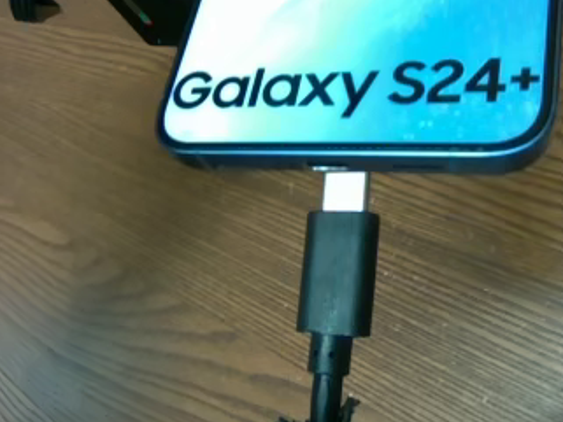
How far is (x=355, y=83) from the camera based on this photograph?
105 millimetres

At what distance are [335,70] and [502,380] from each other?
0.194 meters

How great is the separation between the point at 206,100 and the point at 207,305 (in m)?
0.257

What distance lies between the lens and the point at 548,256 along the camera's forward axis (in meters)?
0.249

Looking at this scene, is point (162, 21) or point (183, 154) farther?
point (162, 21)

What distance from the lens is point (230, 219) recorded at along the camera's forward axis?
0.366m

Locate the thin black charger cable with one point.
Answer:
(337, 275)

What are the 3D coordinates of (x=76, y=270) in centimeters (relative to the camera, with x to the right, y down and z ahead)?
(-15.4, 4.6, 44.3)

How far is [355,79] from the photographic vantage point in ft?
0.344

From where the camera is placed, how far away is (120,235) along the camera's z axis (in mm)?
425

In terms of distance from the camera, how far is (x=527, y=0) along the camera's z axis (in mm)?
98

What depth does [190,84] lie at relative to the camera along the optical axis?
4.72 inches

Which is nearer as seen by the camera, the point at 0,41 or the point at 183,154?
the point at 183,154

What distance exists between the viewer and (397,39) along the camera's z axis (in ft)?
0.343

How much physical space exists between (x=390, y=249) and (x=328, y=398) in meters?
0.216

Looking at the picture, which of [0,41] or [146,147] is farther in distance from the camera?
[0,41]

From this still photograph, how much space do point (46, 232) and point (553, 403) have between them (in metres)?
0.399

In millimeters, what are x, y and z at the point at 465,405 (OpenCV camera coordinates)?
(85, 90, 252)
